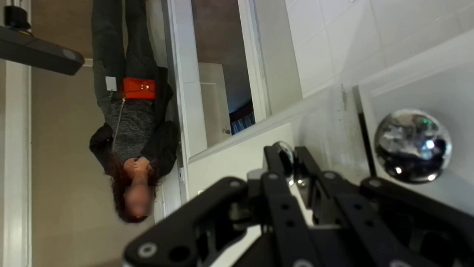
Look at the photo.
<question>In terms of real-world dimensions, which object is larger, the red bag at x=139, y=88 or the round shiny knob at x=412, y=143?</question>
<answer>red bag</answer>
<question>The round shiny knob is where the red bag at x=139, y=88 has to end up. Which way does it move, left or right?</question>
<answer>right</answer>
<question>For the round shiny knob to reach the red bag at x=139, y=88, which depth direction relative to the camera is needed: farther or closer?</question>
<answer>farther</answer>
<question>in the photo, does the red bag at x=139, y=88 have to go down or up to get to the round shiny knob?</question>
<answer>down</answer>
